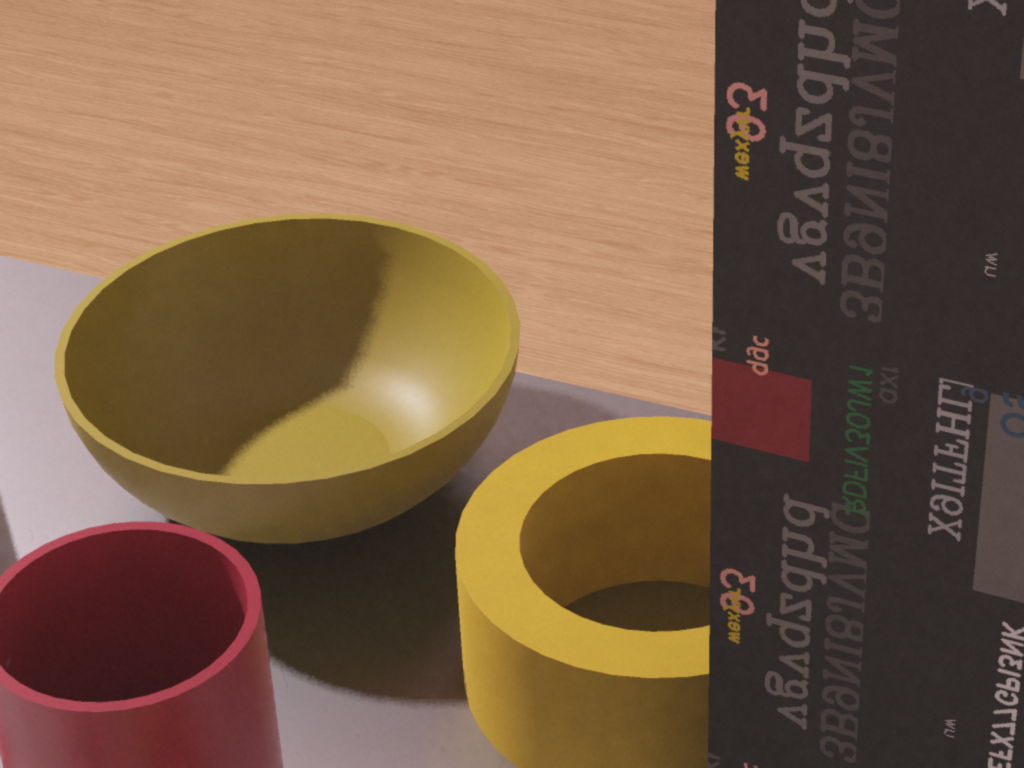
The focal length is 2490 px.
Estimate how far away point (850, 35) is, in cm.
47.0
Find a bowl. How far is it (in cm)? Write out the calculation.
Position in the image: (290, 373)
Edges: (55, 379), (513, 379)
Size in the image = 513 - 55 = 458 px
Actual size ≈ 13.8 cm
Depth = focal length · actual size / size in the image = 2490 · 13.8 / 458 = 75.0 cm
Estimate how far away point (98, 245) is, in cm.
261.1
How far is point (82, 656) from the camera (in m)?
0.610
